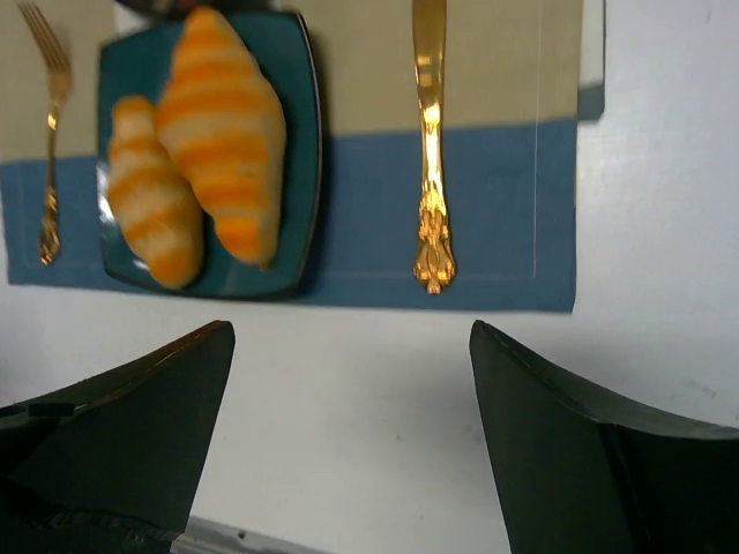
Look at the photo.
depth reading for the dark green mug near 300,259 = can't see any dark green mug
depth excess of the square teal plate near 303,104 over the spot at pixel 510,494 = 16.0cm
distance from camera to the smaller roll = 28.9cm
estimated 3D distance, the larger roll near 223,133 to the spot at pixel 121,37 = 14.0cm
